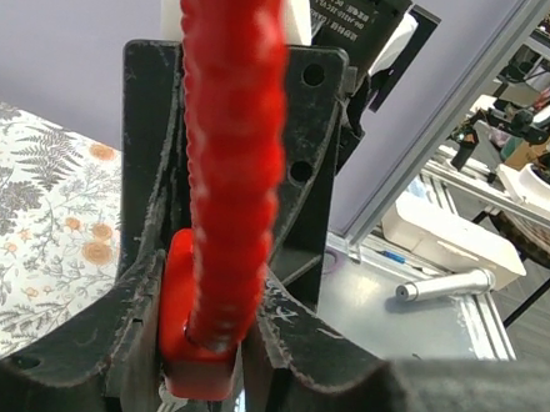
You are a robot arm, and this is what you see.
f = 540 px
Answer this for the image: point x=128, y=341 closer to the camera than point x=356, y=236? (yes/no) yes
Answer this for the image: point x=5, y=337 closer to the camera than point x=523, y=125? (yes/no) yes
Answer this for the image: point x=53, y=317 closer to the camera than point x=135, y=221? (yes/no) no
